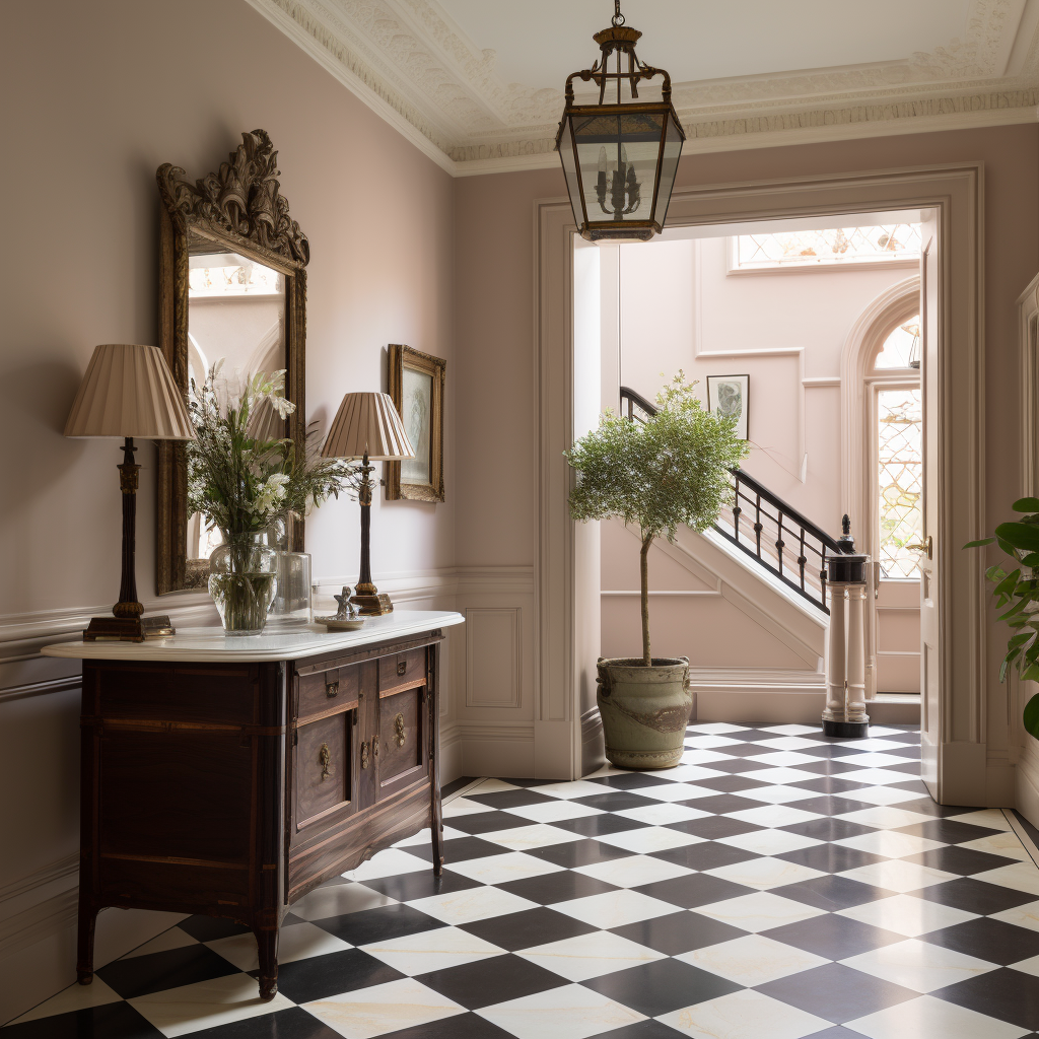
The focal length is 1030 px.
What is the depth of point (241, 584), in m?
3.117
